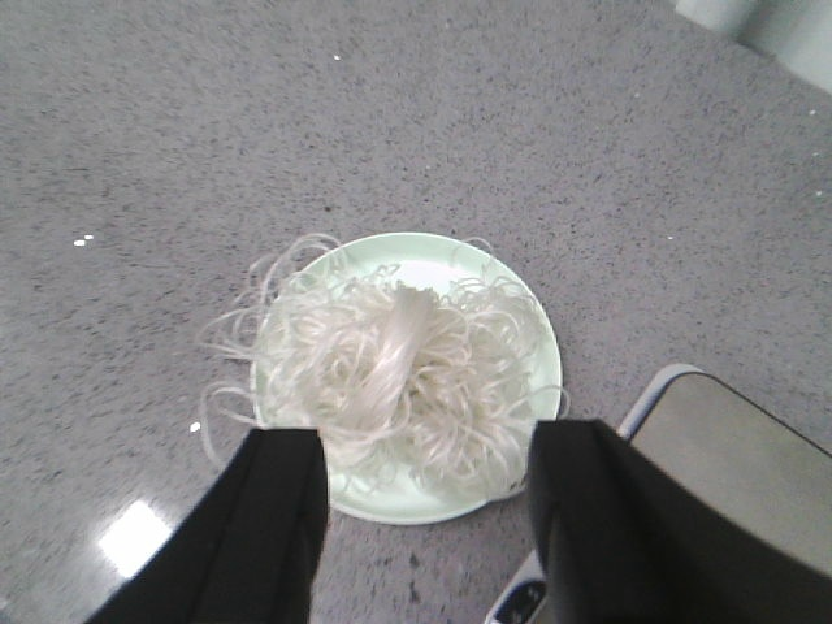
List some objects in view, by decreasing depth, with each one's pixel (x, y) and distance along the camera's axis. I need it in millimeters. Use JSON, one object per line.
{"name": "pale green plate", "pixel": [424, 260], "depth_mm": 425}
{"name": "gray metal device", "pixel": [728, 453], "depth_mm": 344}
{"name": "white string bundle", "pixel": [389, 373], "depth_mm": 318}

